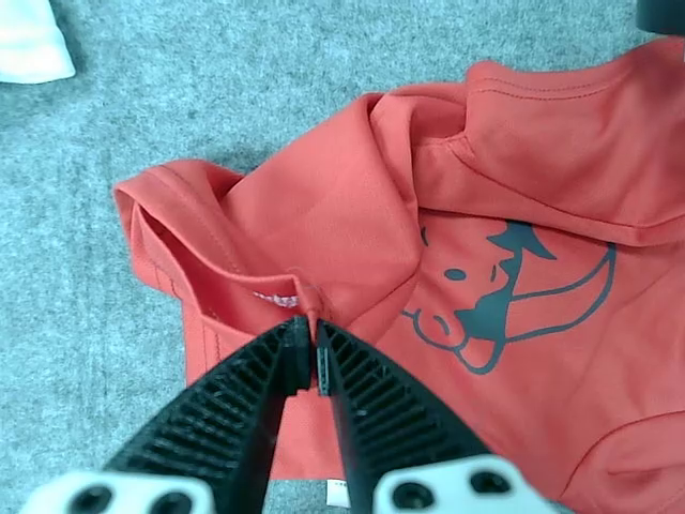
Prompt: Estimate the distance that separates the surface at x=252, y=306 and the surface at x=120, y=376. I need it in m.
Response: 0.114 m

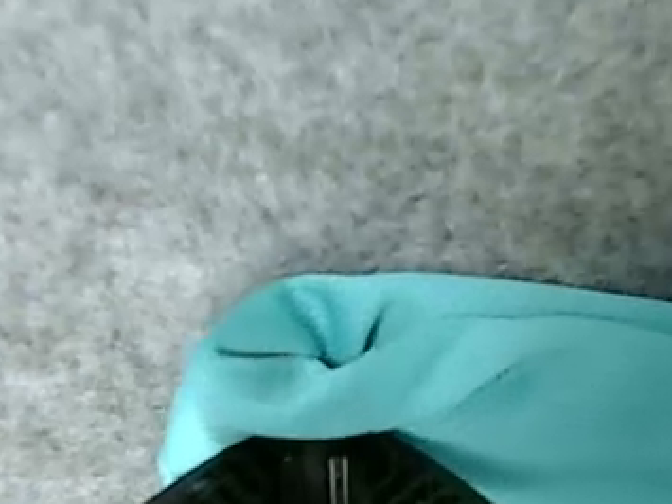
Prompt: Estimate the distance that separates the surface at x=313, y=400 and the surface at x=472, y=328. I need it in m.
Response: 0.026 m

